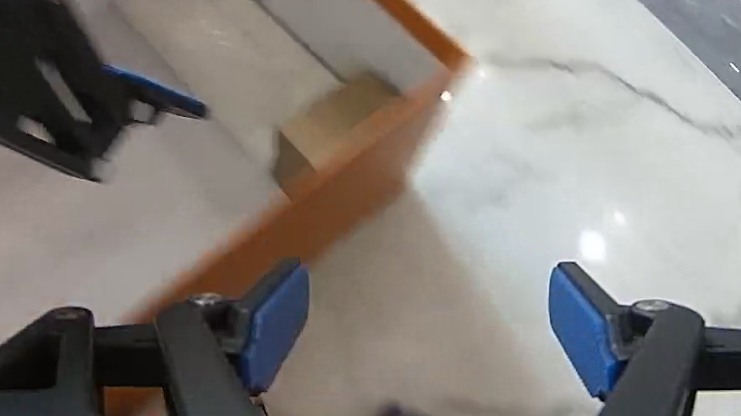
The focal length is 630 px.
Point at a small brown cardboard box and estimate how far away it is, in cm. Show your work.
Location: (309, 136)
Edge pixels: (273, 165), (385, 83)
Size in pixels = sqrt((385 - 273)**2 + (165 - 83)**2) = 139 px
Actual size ~ 6.9 cm
Depth = focal length * actual size / size in pixels = 630 * 6.9 / 139 = 31.3 cm
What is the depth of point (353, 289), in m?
0.314
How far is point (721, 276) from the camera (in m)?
0.381
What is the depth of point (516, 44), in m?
0.439
